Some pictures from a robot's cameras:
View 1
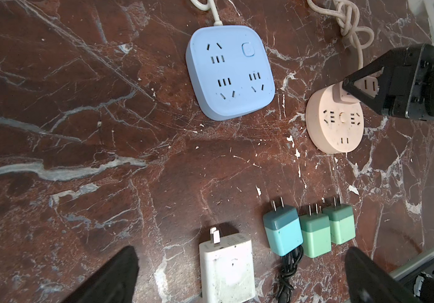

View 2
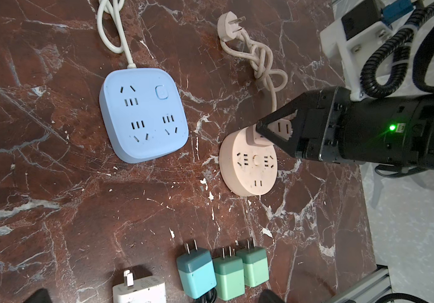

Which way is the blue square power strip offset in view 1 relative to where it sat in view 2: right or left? right
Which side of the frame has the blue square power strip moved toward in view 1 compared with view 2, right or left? right
